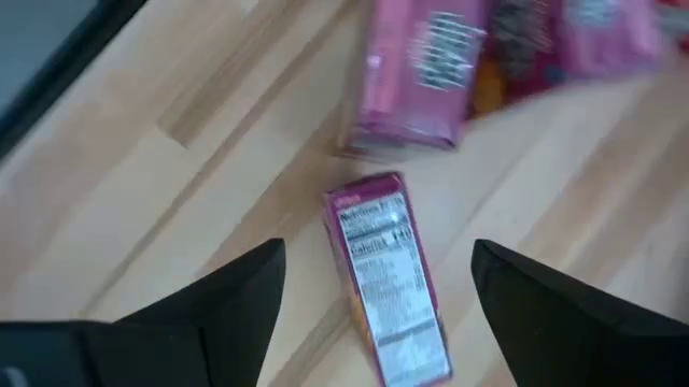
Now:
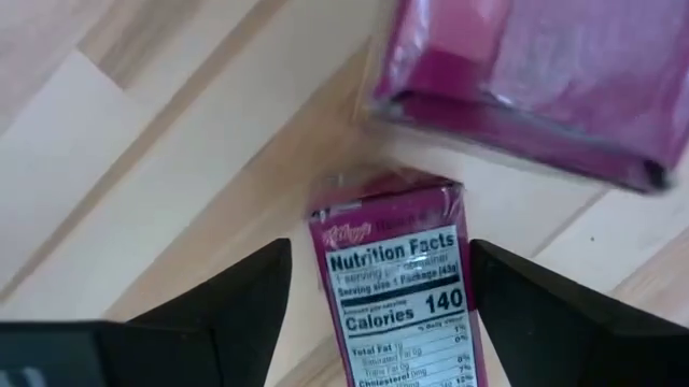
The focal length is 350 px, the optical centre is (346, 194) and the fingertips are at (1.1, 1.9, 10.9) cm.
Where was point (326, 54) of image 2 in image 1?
[315, 113]
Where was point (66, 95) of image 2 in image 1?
[147, 152]
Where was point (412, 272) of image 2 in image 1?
[383, 219]
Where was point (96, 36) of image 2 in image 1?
[169, 113]
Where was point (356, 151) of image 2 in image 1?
[337, 173]
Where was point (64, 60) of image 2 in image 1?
[147, 131]
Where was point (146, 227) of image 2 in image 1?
[202, 234]
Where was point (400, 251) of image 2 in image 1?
[375, 208]
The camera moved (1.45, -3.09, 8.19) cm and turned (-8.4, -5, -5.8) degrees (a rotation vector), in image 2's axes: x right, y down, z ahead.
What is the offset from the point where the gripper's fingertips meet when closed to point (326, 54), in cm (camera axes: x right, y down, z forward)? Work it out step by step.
Match in image 1: (315, 113)
Lens distortion: small
With the camera's turn undone = (315, 113) rotated by (8.4, 5, 5.8) degrees = (356, 56)
Shift in x = 356 - 326 = 30 px
Pixels from centre = 356 - 346 = 10 px
Depth = (focal length * move right - pixels from centre * move ahead) / shift = (350 * 1.45 - 10 * 8.19) / 30 = (507.5 - 81.9) / 30 = 425.6 / 30 = 14.2 cm
Right of the camera = (x - centre x) * depth / focal length = (326 - 346) * 14.2 / 350 = -0.8 cm
Down from the camera = (y - centre y) * depth / focal length = (54 - 194) * 14.2 / 350 = -5.7 cm
From the fingertips = (right, down, depth) - fingertips = (-0.8, -5.7, 14.2) - (1.1, 1.9, 10.9) = (-1.9, -7.6, 3.3) cm
Between the fingers? no
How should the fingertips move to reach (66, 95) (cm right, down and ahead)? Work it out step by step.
Match in image 1: (147, 152)
Lens distortion: small
With the camera's turn undone = (147, 152) rotated by (8.4, 5, 5.8) degrees = (188, 83)
Shift in x = 188 - 66 = 122 px
Pixels from centre = 188 - 346 = -158 px
Depth = (focal length * move right - pixels from centre * move ahead) / shift = (350 * 1.45 - (-158) * 8.19) / 122 = (507.5 - (-1294.02)) / 122 = 1801.52 / 122 = 14.8 cm
Right of the camera: about -12.0 cm
Down from the camera: about -4.3 cm
From the fingertips = (right, down, depth) - fingertips = (-12.0, -4.3, 14.8) - (1.1, 1.9, 10.9) = (-13.1, -6.2, 3.9) cm
Between the fingers? no
